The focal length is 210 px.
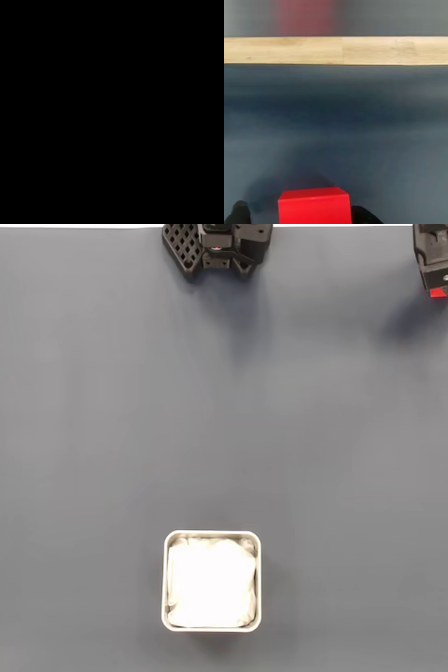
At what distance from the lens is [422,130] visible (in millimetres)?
176

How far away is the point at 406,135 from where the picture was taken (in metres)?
0.173

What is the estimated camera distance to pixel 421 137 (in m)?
0.174

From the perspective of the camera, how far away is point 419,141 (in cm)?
17.3

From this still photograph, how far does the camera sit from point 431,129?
17.8 cm
